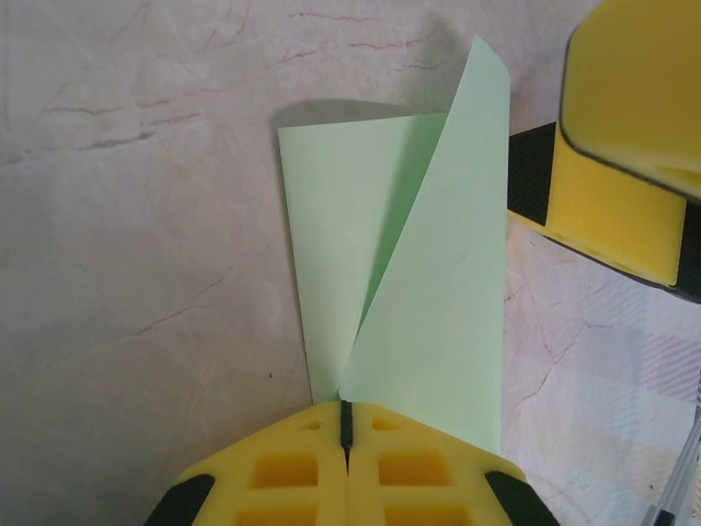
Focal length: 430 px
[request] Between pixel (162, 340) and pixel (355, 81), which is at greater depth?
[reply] Pixel (355, 81) is further away.
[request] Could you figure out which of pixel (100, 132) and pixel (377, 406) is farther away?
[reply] Pixel (377, 406) is further away.
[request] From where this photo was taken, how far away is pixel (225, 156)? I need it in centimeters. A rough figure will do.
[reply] Its depth is about 7 centimeters.
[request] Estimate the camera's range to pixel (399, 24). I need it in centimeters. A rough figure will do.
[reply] Its depth is about 10 centimeters.
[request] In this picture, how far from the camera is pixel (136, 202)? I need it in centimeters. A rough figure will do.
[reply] Close to 6 centimeters.
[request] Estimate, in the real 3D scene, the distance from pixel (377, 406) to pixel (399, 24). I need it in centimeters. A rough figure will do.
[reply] Close to 8 centimeters.
